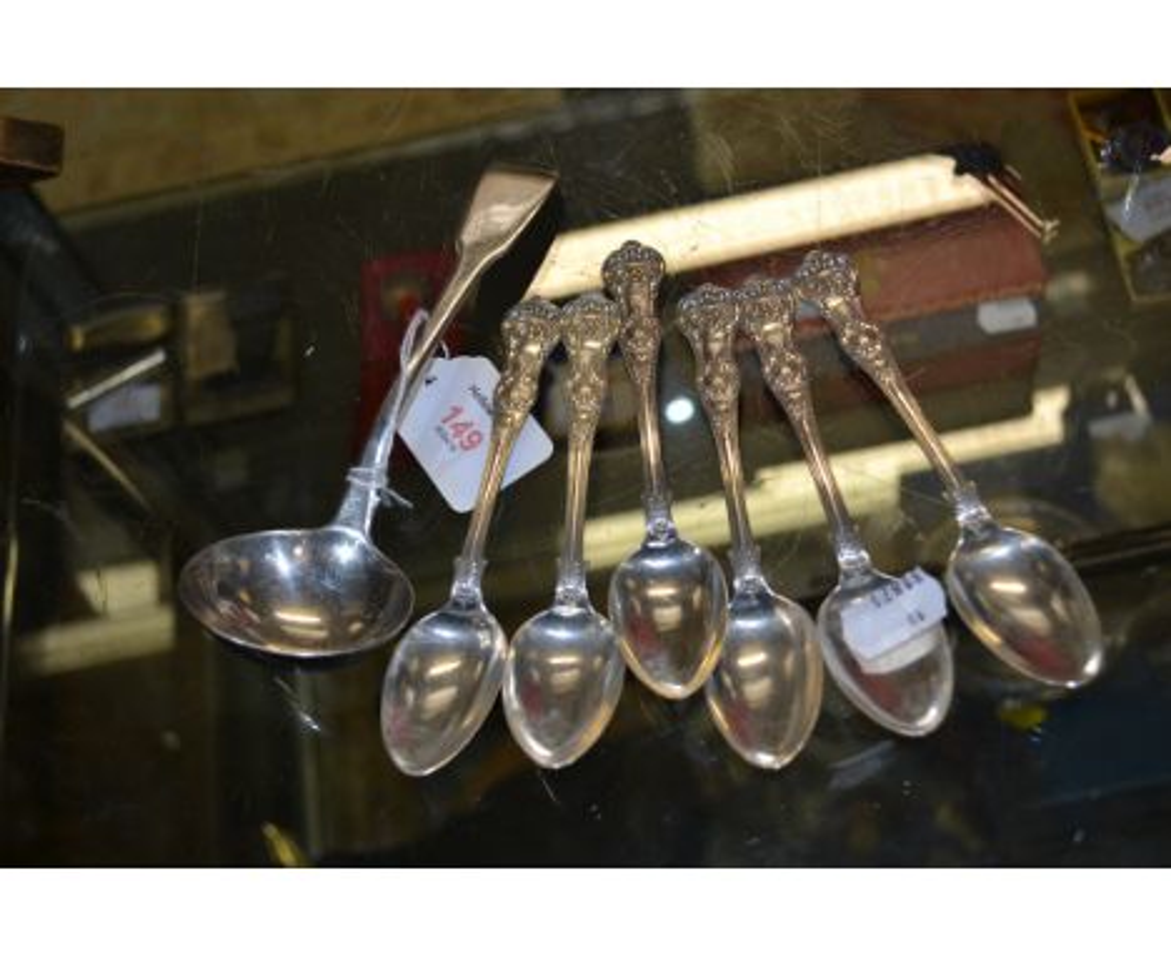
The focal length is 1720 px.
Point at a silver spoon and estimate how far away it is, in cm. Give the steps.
Position in the image: (344, 554)
Opposite edges: (263, 649), (534, 173)
Size in pixels = √((534 − 263)² + (649 − 173)²) = 548 px
Physical size ≈ 15.2 cm
Depth = focal length × physical size / size in pixels = 1720 × 15.2 / 548 = 47.7 cm
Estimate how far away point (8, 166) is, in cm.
51.2
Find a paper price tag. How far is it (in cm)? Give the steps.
Position in the image: (464, 429)
Opposite edges: (431, 364), (504, 486)
Size in pixels = √((504 − 431)² + (486 − 364)²) = 142 px
Physical size ≈ 4.1 cm
Depth = focal length × physical size / size in pixels = 1720 × 4.1 / 142 = 49.7 cm
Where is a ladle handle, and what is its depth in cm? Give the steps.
Position in the image: (471, 264)
Opposite edges: (341, 524), (521, 171)
Size in pixels = √((521 − 341)² + (524 − 171)²) = 396 px
Physical size ≈ 11.8 cm
Depth = focal length × physical size / size in pixels = 1720 × 11.8 / 396 = 51.3 cm
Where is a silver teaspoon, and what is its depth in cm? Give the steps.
Position in the image: (759, 616)
Opposite edges: (704, 286), (779, 767)
Size in pixels = √((779 − 704)² + (767 − 286)²) = 487 px
Physical size ≈ 12.9 cm
Depth = focal length × physical size / size in pixels = 1720 × 12.9 / 487 = 45.6 cm
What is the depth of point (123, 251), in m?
0.534
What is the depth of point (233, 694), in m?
0.478
